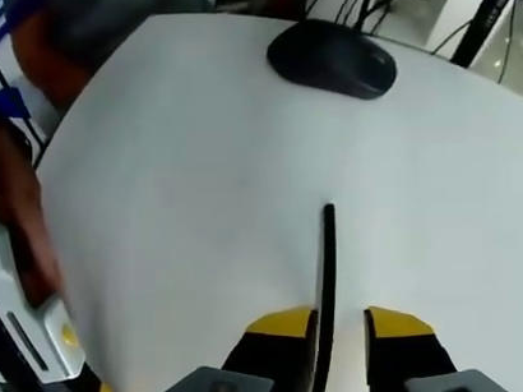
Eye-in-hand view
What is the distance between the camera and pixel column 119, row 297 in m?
0.137 m
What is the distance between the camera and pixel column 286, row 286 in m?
0.136 m
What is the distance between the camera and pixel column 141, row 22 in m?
0.395 m
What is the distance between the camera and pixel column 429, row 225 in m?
0.143 m
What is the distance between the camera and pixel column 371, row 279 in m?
0.134 m
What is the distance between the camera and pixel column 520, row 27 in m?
1.754 m
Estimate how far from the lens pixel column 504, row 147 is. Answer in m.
0.163 m
